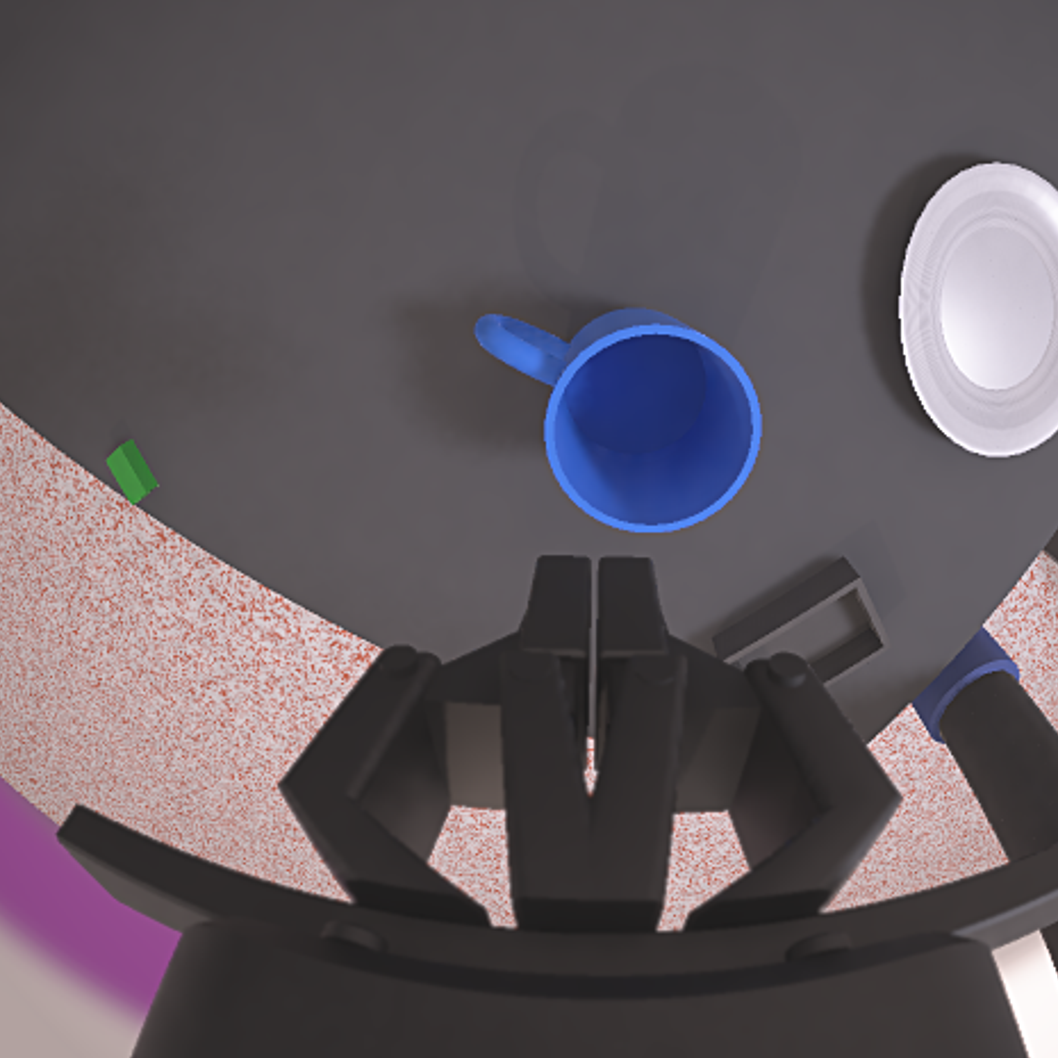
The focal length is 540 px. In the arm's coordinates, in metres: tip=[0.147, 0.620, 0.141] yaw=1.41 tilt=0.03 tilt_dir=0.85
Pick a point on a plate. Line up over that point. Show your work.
Plate: pixel (999, 310)
Going straight down, the gripper lands at: (589, 387)
Offset right in the image ≈ 0.224 m
Offset up in the image ≈ 0.060 m
Image right, in the arm's axes = (cos(yaw), sin(yaw)) = (cos(1.41), sin(1.41)) = (0.160, 0.987)
Image up, in the arm's axes = (-sin(yaw), cos(yaw)) = (-0.987, 0.160)
Move = offset right · image right + offset up · image up = 0.224 · (0.160, 0.987) + 0.060 · (-0.987, 0.160) = (-0.023, 0.231) m
New position = tip + move = (0.147, 0.620) + (-0.023, 0.231) = (0.124, 0.851) m
Distance to move = √((-0.023)² + 0.231²) = 0.232 m
Lined up before the move (within 0.02 m)? 0.232 ≥ 0.02, so no
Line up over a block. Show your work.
Block: pixel (130, 472)
Going straight down, the gripper lands at: (589, 387)
Offset right in the image ≈ -0.284 m
Offset up in the image ≈ -0.035 m
Image right, in the arm's axes = (cos(yaw), sin(yaw)) = (cos(1.41), sin(1.41)) = (0.160, 0.987)
Image up, in the arm's axes = (-sin(yaw), cos(yaw)) = (-0.987, 0.160)
Move = offset right · image right + offset up · image up = -0.284 · (0.160, 0.987) + (-0.035) · (-0.987, 0.160) = (-0.011, -0.286) m
New position = tip + move = (0.147, 0.620) + (-0.011, -0.286) = (0.136, 0.334) m
Distance to move = √((-0.011)² + (-0.286)²) = 0.286 m
Lined up before the move (within 0.02 m)? 0.286 ≥ 0.02, so no
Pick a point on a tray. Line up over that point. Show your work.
Tray: pixel (820, 635)
Going straight down, the gripper lands at: (589, 387)
Offset right in the image ≈ 0.146 m
Offset up in the image ≈ -0.150 m
Image right, in the arm's axes = (cos(yaw), sin(yaw)) = (cos(1.41), sin(1.41)) = (0.160, 0.987)
Image up, in the arm's axes = (-sin(yaw), cos(yaw)) = (-0.987, 0.160)
Move = offset right · image right + offset up · image up = 0.146 · (0.160, 0.987) + (-0.150) · (-0.987, 0.160) = (0.171, 0.120) m
New position = tip + move = (0.147, 0.620) + (0.171, 0.120) = (0.318, 0.740) m
Distance to move = √(0.171² + 0.120²) = 0.209 m
Lined up before the move (within 0.02 m)? 0.209 ≥ 0.02, so no
